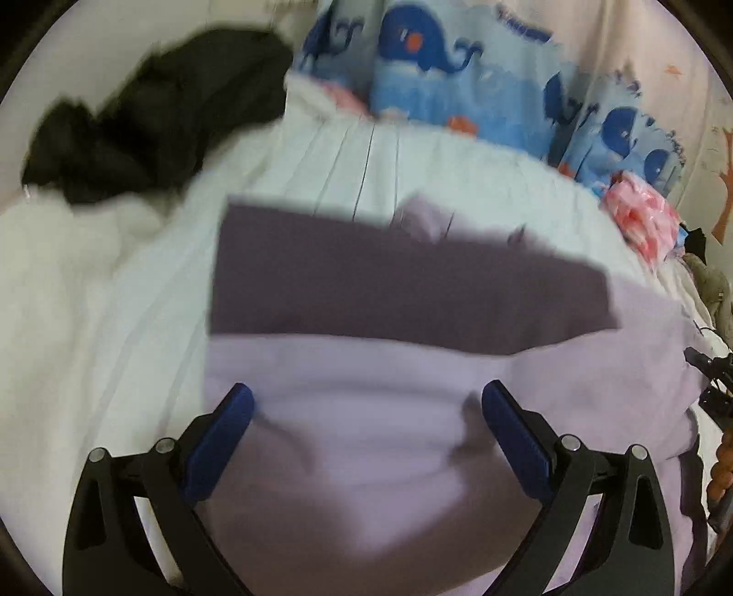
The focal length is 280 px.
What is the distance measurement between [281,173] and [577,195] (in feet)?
2.283

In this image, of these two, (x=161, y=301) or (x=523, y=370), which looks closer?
(x=523, y=370)

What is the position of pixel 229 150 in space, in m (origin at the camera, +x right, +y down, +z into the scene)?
(-0.227, -0.257, 0.370)

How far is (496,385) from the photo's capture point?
11.0 cm

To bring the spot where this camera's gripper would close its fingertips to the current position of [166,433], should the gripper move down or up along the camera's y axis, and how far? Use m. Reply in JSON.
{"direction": "down", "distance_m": 0.042}

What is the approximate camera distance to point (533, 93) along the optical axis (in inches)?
21.75

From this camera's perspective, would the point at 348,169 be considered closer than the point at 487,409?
No

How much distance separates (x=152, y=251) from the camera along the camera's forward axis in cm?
22.7

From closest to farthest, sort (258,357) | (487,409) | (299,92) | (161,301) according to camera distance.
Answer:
(487,409) < (258,357) < (161,301) < (299,92)

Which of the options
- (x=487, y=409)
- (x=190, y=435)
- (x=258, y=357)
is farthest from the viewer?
(x=258, y=357)

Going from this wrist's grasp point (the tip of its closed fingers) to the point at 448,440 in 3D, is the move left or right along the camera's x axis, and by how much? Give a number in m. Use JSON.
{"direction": "right", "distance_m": 0.036}

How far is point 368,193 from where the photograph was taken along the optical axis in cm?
37.8

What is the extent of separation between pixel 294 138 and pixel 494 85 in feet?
1.962

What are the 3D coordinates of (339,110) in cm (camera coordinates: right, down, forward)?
(-6.8, -48.0, 56.5)

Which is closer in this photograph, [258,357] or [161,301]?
[258,357]

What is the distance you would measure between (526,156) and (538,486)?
79.5cm

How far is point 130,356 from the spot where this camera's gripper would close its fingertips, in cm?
17.2

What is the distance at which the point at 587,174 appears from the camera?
1.955 ft

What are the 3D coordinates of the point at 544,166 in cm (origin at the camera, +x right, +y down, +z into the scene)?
(48.3, -38.2, 58.6)

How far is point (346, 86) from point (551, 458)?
88.5cm

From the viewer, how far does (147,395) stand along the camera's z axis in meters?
0.136

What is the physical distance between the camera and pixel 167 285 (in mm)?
204

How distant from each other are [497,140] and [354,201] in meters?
0.623

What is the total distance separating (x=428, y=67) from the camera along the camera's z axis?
0.533 m

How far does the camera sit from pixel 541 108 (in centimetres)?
58.5

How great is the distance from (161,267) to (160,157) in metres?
0.121

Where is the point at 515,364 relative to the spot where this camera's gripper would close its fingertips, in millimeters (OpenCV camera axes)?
(83, -2, 10)
